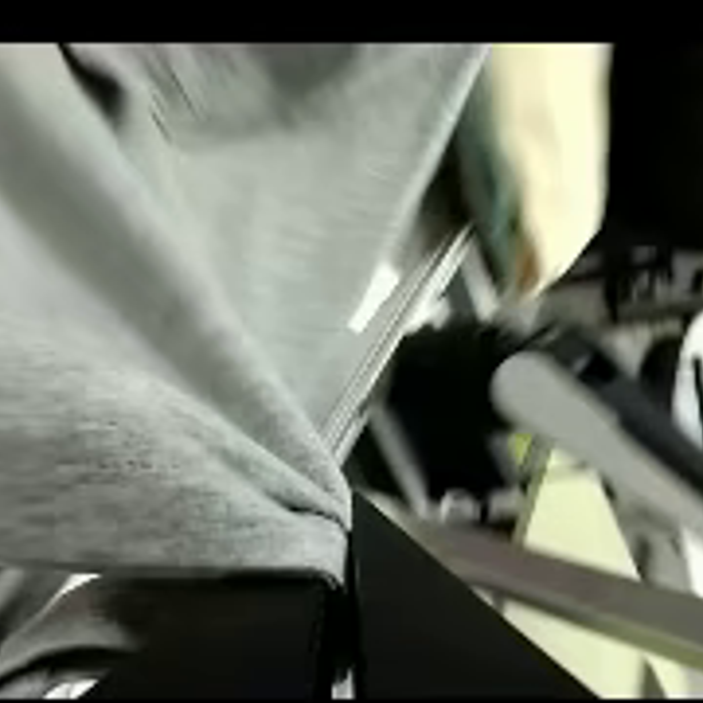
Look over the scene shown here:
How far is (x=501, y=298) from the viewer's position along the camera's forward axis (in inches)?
37.39

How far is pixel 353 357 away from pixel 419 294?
0.101 metres

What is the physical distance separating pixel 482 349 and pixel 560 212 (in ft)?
0.915

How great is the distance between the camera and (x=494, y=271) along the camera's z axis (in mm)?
934

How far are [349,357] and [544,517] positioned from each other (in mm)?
314

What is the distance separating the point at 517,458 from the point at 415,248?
0.213 meters

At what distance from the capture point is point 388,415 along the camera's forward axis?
73.7cm

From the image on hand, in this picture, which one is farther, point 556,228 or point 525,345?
point 556,228

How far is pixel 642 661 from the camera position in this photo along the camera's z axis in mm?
1089

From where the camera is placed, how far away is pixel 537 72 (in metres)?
0.836

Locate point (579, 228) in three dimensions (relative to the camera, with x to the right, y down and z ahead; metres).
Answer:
(0.233, -0.126, 0.966)

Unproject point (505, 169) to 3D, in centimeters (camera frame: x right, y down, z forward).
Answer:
(14.2, -16.7, 87.2)

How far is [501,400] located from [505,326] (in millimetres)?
66

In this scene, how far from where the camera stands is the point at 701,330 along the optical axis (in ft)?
5.984

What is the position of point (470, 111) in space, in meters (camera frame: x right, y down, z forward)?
(0.105, -0.213, 0.840)

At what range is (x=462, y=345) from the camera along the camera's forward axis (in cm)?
72.0

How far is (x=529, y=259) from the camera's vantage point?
0.933m

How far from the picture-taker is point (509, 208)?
900 mm

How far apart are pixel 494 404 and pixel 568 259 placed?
0.323m
